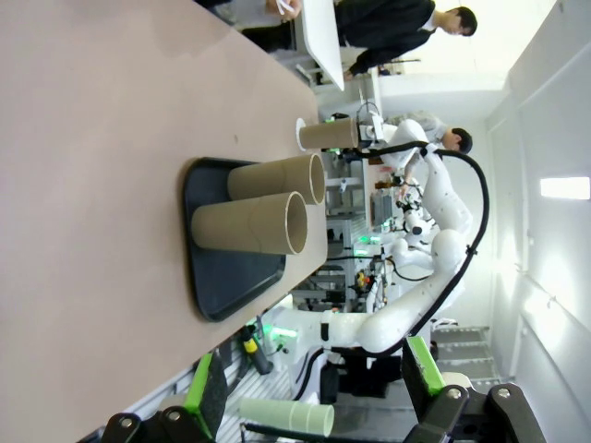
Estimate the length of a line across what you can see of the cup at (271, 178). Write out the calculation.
Actual span: about 16.9 cm
Edge pixels: (228, 178), (323, 178)
Span in the image = 323 - 228 = 95 px
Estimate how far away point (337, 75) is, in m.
1.459
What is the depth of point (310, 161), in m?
0.517
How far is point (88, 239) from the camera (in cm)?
31.2
